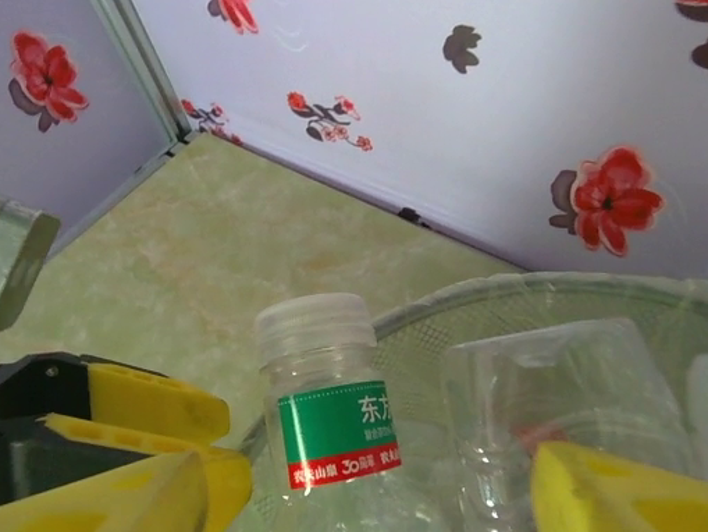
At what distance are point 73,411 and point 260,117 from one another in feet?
1.69

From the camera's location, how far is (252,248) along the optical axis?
2.057 ft

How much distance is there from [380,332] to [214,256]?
443 millimetres

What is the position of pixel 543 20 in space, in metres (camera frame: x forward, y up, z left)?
(0.371, 0.171, -0.131)

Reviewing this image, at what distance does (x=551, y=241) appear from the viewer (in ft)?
1.71

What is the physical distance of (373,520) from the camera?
0.17 m

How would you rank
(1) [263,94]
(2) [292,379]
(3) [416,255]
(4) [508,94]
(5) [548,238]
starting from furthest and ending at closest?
(1) [263,94]
(3) [416,255]
(5) [548,238]
(4) [508,94]
(2) [292,379]

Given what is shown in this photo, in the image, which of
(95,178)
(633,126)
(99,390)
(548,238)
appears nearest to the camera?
(99,390)

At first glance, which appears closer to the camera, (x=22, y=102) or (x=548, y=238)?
(x=548, y=238)

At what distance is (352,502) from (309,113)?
0.51 m

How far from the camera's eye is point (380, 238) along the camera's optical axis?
607mm

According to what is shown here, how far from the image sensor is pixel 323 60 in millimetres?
532

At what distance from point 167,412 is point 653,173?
37.4 centimetres

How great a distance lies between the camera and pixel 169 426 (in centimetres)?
23.5

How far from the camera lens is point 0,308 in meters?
0.16

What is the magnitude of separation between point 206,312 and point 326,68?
28.2 cm

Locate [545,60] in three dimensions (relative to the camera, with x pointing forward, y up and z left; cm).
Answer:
(39.1, 15.0, -14.0)

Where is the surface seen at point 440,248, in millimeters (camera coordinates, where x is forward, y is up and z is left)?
(586, 19, -93)

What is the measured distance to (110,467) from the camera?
0.454 feet

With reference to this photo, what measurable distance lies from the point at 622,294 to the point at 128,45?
2.285ft

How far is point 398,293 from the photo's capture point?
22.04 inches

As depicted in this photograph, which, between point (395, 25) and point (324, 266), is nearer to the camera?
point (395, 25)

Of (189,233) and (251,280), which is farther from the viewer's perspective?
(189,233)
